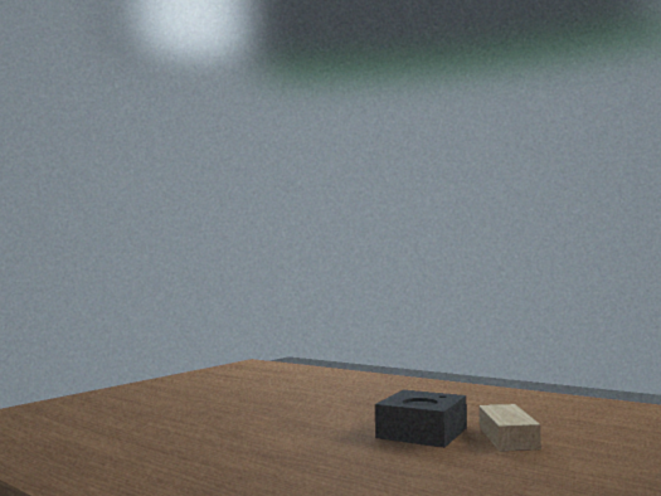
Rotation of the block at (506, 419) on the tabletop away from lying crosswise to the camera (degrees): 88
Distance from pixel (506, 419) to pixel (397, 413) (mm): 111
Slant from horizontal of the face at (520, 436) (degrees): 90
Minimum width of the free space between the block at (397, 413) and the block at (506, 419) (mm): 13
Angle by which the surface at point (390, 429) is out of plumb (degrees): 0
